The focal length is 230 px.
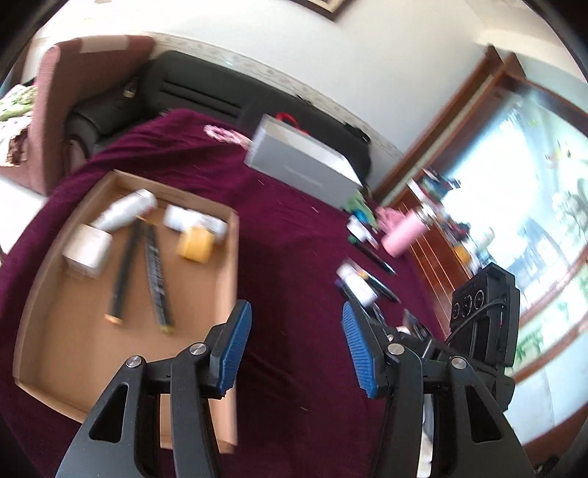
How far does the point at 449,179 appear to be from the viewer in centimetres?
116.6

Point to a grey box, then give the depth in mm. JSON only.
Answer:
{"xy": [301, 162], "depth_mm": 508}

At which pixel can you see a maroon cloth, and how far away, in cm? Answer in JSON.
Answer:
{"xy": [294, 221], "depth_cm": 46.2}

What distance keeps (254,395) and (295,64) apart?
1790 millimetres

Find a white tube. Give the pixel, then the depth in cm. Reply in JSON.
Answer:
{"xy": [191, 221], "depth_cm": 26.9}

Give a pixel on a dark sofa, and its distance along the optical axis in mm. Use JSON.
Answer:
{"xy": [191, 85], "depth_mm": 1042}

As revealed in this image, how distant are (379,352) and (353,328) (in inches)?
0.93

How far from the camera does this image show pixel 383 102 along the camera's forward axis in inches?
56.84

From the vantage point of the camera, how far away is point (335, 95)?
55.60 inches

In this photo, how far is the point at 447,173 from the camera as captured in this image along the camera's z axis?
4.421ft

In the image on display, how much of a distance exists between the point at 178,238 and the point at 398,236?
0.559m

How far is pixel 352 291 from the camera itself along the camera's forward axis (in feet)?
1.295

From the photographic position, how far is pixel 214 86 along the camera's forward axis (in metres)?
1.095

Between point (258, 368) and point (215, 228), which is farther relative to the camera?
point (215, 228)

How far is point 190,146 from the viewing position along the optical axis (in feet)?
1.327

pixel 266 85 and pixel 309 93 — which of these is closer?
pixel 266 85

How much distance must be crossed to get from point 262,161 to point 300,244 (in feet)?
0.751

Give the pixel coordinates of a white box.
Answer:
(86, 250)

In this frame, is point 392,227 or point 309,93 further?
point 309,93

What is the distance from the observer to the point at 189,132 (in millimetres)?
479

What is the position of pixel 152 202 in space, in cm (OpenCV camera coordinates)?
(-18.9, -6.2, 25.3)

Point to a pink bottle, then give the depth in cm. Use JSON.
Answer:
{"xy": [404, 235], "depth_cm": 58.8}

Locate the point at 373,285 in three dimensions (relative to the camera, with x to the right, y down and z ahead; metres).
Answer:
(0.157, 0.073, 0.429)
